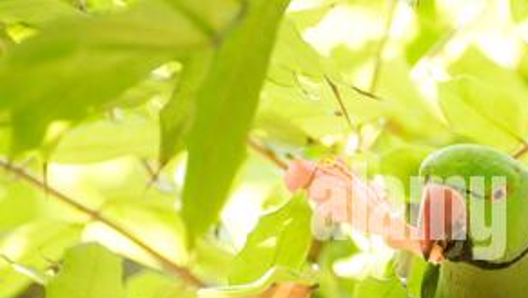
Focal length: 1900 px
Prompt: closer to camera: the pink petal held in beak @ x=351, y=202 or the green leaf @ x=233, y=99?
Response: the green leaf

Prompt: Set the gripper width for the pink petal held in beak @ x=351, y=202: how wide is it?
Response: about 2.0 centimeters

Prompt: The length of the pink petal held in beak @ x=351, y=202 is what?
Response: about 6.6 centimeters

